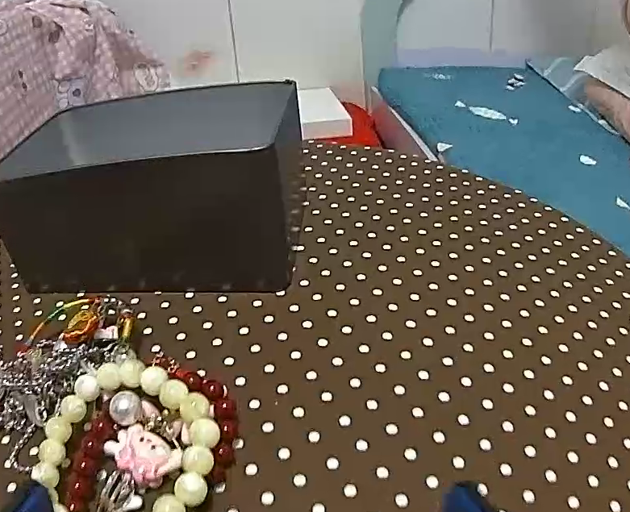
> Pixel (154, 412) — depth? Reply in plain English.
Roughly 15.7 centimetres.
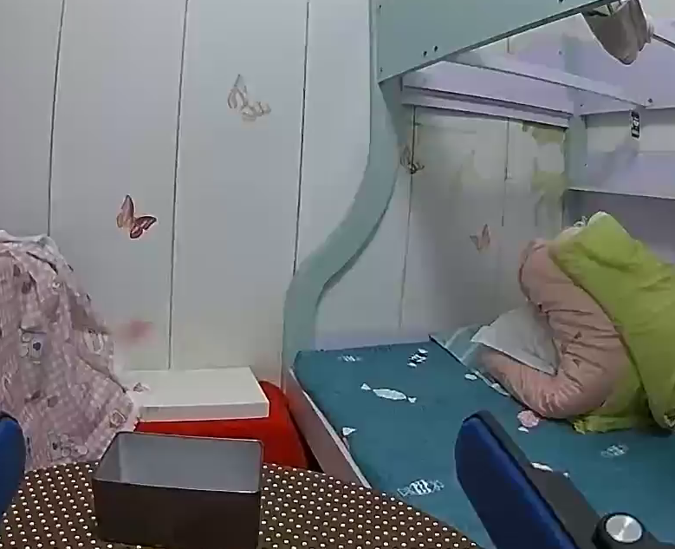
> Pixel (206, 408) — depth? Reply in plain English.
Roughly 142.7 centimetres.
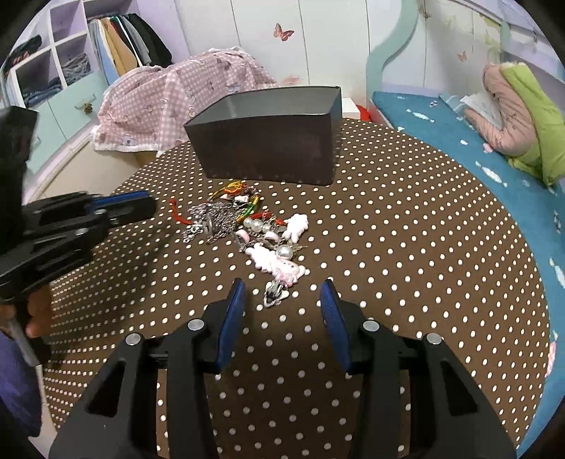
> Pixel (247, 209) — depth? Reply in plain English.
Roughly 18.0 centimetres.
